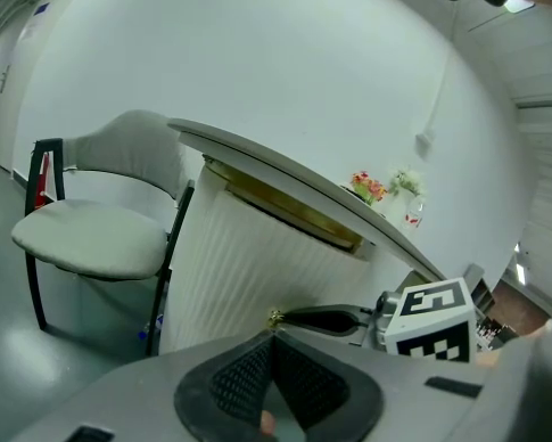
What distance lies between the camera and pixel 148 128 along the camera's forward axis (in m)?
0.546

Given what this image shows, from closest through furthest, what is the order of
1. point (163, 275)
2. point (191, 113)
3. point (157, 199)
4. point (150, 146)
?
point (163, 275), point (150, 146), point (191, 113), point (157, 199)

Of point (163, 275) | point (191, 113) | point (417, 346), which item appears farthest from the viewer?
point (191, 113)

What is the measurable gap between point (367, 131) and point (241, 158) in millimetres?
796

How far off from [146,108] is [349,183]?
1001 millimetres

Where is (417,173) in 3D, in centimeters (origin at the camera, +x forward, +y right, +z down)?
(62.7, 60.6, -22.1)

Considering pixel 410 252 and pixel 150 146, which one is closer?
pixel 410 252

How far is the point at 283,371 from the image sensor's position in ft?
0.257

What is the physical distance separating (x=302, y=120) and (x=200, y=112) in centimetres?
43.2

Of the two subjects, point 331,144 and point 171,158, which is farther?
point 331,144

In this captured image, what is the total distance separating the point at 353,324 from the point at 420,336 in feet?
0.298

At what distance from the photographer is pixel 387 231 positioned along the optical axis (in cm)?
15.9

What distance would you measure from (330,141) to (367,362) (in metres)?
0.800

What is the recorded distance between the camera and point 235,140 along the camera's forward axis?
0.133 metres

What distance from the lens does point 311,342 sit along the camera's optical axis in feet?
0.271

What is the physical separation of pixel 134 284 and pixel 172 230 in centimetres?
56.3

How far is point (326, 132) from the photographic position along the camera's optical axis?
0.704m

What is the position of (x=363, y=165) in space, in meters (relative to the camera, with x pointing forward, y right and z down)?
(0.736, 0.397, -0.259)

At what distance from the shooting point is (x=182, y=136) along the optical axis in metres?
0.172

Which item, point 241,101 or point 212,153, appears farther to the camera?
point 241,101

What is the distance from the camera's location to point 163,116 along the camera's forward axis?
0.583 m

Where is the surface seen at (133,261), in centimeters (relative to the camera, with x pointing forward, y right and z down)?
(33.5, -34.5, 8.8)

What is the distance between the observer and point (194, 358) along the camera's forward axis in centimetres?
5.9
